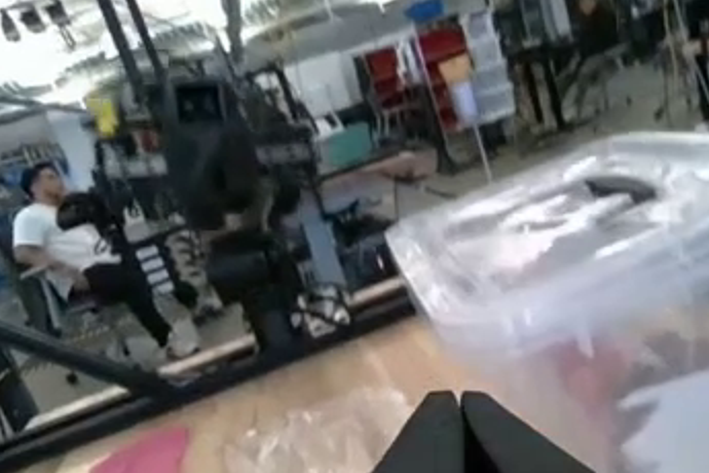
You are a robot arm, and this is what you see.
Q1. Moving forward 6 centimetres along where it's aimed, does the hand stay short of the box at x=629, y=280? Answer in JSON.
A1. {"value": true}

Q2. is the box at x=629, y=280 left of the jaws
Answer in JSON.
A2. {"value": false}

